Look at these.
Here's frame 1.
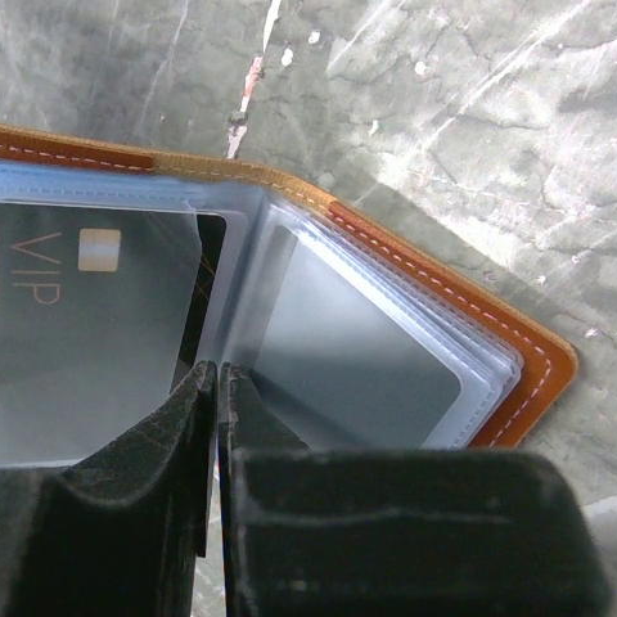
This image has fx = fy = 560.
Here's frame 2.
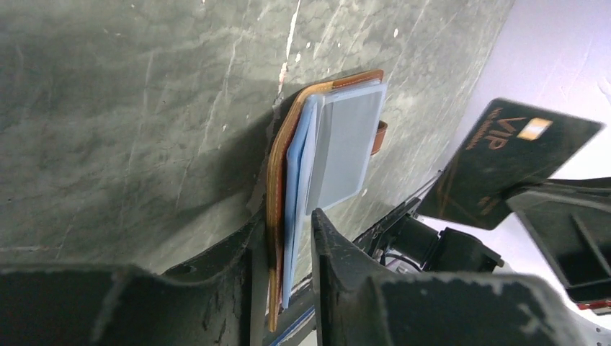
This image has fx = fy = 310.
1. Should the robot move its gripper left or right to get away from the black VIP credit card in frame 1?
Right
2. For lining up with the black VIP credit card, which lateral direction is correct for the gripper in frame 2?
Right
